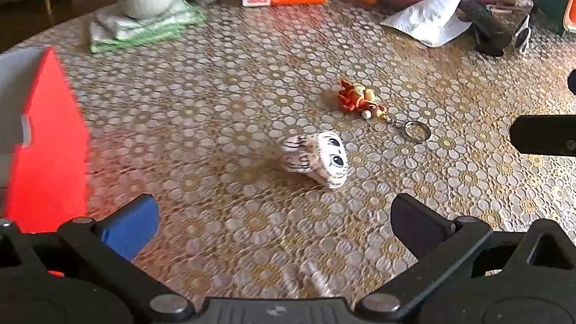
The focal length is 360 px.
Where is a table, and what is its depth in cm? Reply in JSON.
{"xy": [231, 88], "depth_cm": 39.2}
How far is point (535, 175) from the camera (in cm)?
29.2
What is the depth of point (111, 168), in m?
0.306
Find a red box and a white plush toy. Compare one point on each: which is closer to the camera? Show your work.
Red box: pixel (47, 146), depth ~ 22.3 cm
White plush toy: pixel (318, 158), depth ~ 28.1 cm
Depths: 22.3 < 28.1
Closer to the camera: red box
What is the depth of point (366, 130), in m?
0.343
